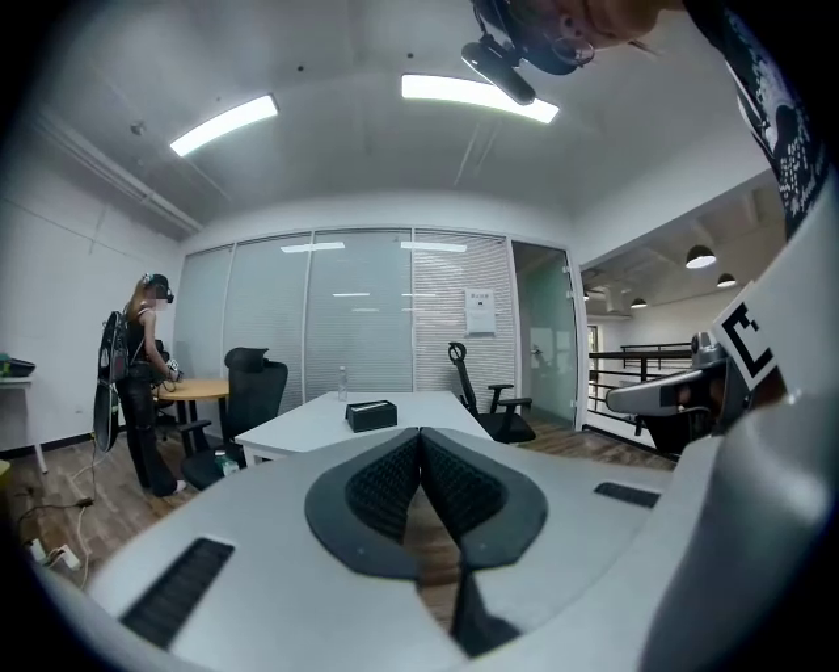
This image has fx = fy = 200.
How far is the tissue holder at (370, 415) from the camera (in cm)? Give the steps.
Real span ≈ 21.6 cm
Opposite edges: (346, 418), (396, 413)
Span in the image = sqrt((396 - 346)^2 + (418 - 413)^2) = 50 px
Depth = focal length * real span / span in the image = 200 * 21.6 / 50 = 86.4 cm
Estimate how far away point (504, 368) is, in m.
1.927
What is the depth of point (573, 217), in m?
2.143
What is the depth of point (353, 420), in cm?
76.6
